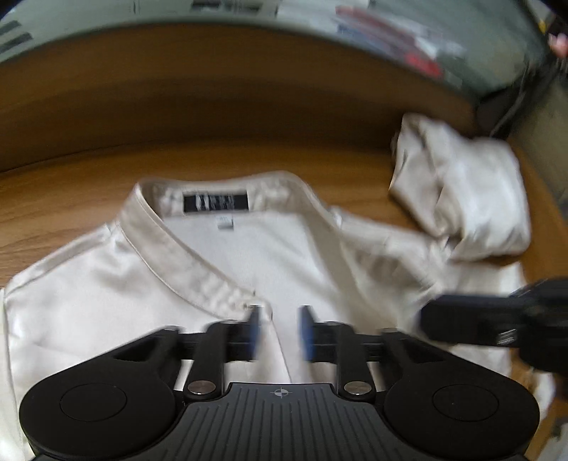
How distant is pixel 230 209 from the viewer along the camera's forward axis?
0.699 feet

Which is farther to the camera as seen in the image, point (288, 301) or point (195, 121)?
point (195, 121)

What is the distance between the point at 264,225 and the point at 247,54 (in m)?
0.149

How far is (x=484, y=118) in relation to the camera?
28.3 centimetres

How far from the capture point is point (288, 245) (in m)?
0.208

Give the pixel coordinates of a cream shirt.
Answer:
[106, 312]

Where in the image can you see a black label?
(215, 203)

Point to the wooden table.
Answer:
(64,209)

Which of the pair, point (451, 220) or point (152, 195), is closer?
point (152, 195)

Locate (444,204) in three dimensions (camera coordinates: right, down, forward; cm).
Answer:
(16.9, -4.4, 24.0)

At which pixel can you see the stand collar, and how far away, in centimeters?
(185, 248), 16.5 centimeters

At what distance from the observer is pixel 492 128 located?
0.295m

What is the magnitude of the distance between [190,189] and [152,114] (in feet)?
0.285

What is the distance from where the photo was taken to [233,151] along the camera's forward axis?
25.1 centimetres

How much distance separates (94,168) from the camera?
7.84 inches

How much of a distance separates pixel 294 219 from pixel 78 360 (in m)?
0.196

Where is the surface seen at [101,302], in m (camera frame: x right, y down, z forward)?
(-0.123, 0.038, 0.148)

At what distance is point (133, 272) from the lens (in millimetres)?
162

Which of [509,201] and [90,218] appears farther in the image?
[509,201]

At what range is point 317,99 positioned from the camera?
0.241 m
